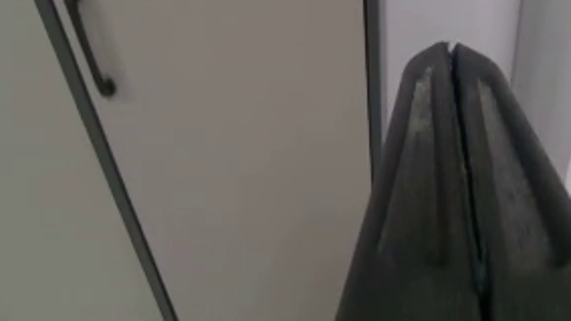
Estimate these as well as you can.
the spot at pixel (x=39, y=33) compared to the spot at pixel (x=19, y=194), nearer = spot at pixel (x=39, y=33)
the spot at pixel (x=140, y=126) depth (centimetres) = 52.1
depth at the spot at pixel (x=354, y=77) (centimetres) = 46.8
